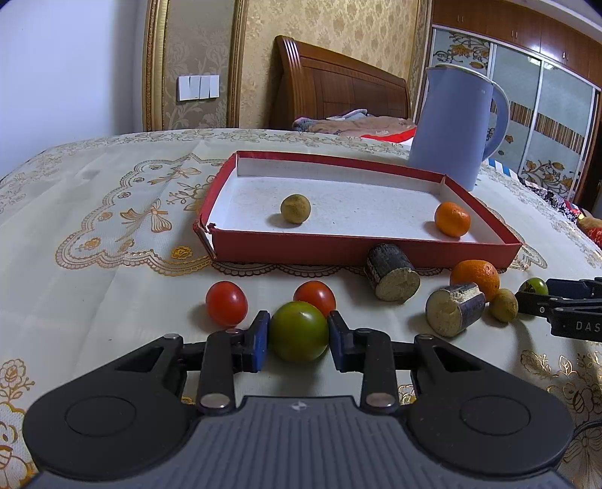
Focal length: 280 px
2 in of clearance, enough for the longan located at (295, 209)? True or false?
True

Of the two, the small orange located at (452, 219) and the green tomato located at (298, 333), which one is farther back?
The small orange

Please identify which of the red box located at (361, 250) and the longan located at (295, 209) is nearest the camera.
The red box

